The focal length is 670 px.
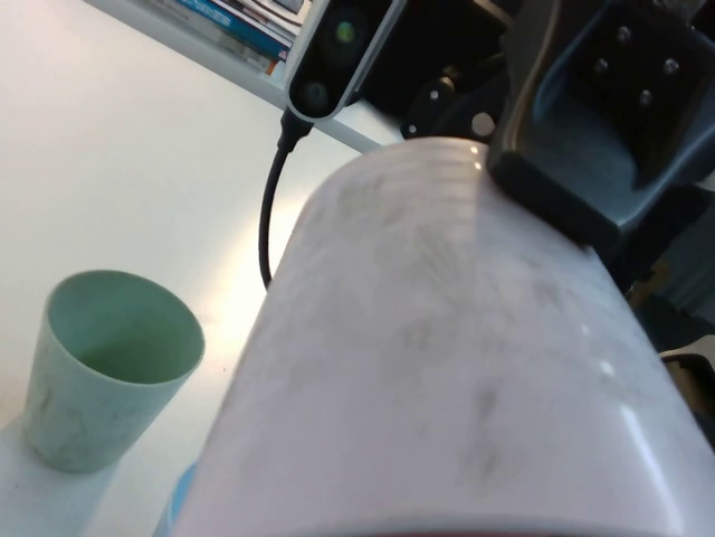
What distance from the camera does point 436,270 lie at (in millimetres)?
100

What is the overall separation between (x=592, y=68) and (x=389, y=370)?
0.292 ft

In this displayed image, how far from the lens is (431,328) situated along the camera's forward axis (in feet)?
0.30

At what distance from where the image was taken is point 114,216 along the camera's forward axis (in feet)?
1.94

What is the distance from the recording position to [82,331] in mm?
380

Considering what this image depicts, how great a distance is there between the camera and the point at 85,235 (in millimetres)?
551

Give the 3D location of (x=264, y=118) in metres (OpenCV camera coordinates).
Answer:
(-0.125, -0.224, 0.949)

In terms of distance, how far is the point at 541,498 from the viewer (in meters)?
0.07

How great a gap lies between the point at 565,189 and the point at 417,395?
5.1cm

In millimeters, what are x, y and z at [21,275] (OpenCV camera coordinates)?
(-235, -1, 483)

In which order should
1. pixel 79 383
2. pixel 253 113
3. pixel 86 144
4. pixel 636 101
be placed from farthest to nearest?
pixel 253 113 → pixel 86 144 → pixel 79 383 → pixel 636 101

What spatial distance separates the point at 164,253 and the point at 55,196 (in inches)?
3.94

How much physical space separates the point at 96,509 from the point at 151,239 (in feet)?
0.89

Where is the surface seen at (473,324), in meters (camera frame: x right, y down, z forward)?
(0.016, 0.006, 0.092)

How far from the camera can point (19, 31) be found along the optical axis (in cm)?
77.5

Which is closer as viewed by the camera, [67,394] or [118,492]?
[67,394]

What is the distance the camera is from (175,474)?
41.8 centimetres

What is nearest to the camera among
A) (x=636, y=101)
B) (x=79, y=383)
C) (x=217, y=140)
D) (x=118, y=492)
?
(x=636, y=101)

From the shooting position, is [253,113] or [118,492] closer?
[118,492]

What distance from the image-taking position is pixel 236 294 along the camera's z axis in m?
0.59

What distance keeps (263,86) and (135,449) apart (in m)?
0.78

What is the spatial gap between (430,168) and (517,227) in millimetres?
21

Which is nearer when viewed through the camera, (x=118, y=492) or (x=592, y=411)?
(x=592, y=411)
